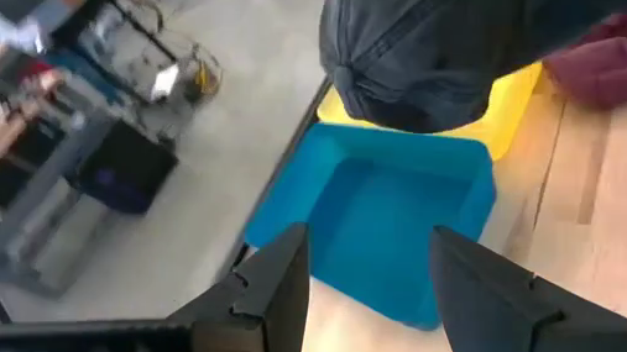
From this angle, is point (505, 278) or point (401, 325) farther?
point (401, 325)

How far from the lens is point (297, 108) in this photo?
8.083ft

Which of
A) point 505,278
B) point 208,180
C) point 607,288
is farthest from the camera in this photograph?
point 208,180

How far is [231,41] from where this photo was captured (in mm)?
3725

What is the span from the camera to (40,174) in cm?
273.0

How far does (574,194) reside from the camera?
36.0cm

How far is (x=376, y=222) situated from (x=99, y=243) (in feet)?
9.941

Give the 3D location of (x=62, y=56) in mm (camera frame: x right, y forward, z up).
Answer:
(-1998, 3281, 958)

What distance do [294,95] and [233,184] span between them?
2.247 feet

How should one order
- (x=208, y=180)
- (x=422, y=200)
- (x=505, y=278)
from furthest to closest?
(x=208, y=180) → (x=422, y=200) → (x=505, y=278)

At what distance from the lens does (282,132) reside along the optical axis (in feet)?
7.912

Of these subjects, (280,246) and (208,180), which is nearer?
(280,246)

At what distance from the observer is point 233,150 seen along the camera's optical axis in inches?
104.32

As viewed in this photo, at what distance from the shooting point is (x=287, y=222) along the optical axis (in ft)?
1.779

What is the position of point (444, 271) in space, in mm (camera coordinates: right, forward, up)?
(31, 92, -22)

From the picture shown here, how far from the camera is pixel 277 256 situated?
8.4 cm

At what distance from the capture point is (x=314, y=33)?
2868mm

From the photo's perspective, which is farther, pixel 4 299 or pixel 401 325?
pixel 4 299

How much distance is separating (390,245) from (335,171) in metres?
0.159

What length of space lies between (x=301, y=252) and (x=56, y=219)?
3477mm

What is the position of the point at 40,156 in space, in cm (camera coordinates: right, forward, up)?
(-186.4, 282.8, 13.6)

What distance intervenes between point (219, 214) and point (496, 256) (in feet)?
7.644

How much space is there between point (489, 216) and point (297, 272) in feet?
1.199
